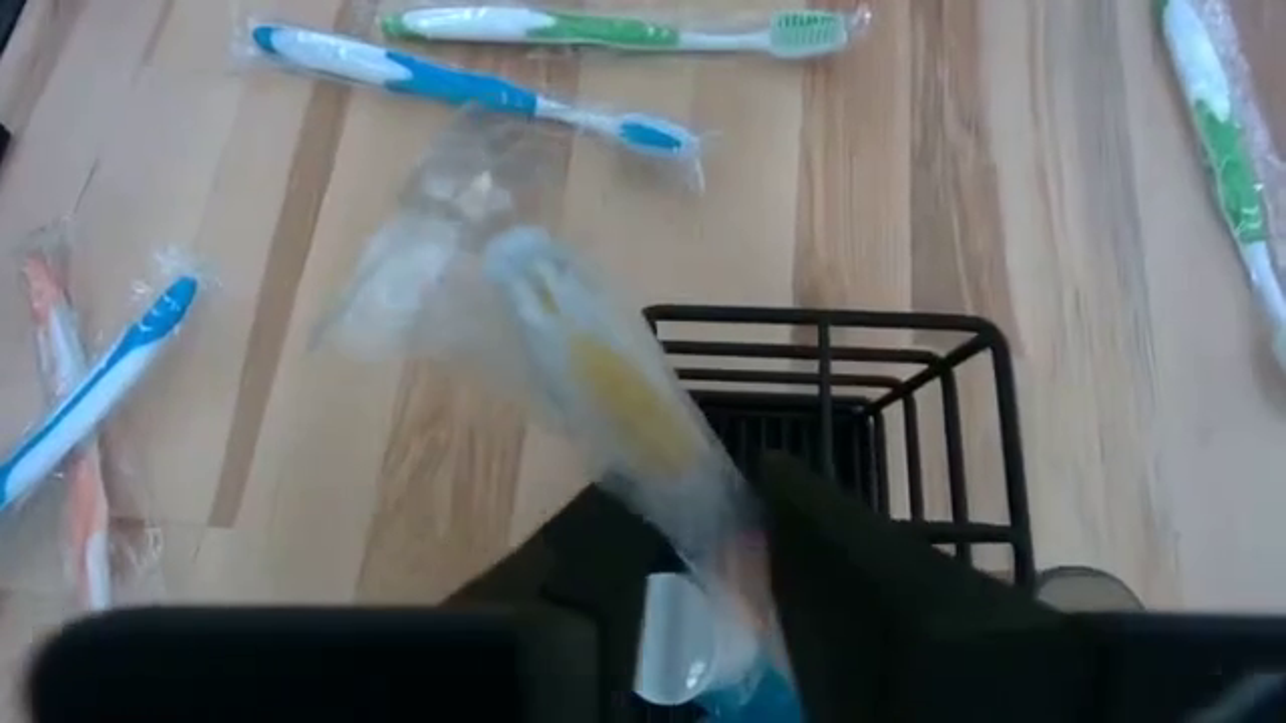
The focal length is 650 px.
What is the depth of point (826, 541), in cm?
7.5
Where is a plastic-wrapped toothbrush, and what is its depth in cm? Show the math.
Location: (328, 53)
Edge pixels: (250, 32), (698, 152)
Size in pixels = sqrt((698 - 250)^2 + (152 - 32)^2) = 464 px
Real size ≈ 18.5 cm
Distance from the camera = focal length * real size / size in pixels = 650 * 18.5 / 464 = 25.9 cm
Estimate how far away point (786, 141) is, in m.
0.253
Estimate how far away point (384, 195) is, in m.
0.245
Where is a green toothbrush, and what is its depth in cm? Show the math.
Location: (806, 33)
Edge pixels: (384, 28), (850, 34)
Size in pixels = sqrt((850 - 384)^2 + (34 - 28)^2) = 466 px
Real size ≈ 18.7 cm
Distance from the camera = focal length * real size / size in pixels = 650 * 18.7 / 466 = 26.1 cm
